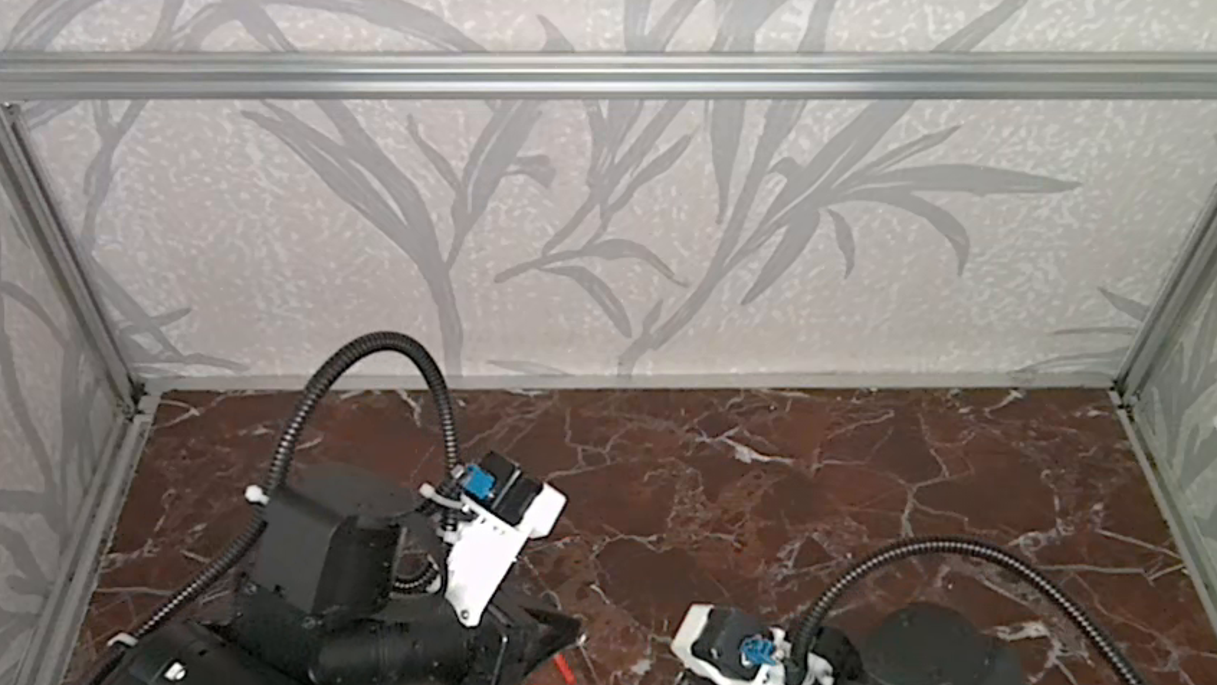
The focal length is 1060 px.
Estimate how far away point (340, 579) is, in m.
0.519
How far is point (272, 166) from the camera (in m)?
1.064
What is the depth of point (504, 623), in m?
0.585
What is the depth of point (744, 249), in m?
1.153
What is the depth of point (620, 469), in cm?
116.6
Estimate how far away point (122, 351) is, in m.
1.224
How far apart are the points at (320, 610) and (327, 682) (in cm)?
3.6
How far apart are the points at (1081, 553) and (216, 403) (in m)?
0.966
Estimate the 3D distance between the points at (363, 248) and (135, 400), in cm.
35.1
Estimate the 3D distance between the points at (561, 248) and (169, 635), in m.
0.750
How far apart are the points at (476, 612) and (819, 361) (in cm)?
79.5
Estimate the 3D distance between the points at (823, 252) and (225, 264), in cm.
65.5
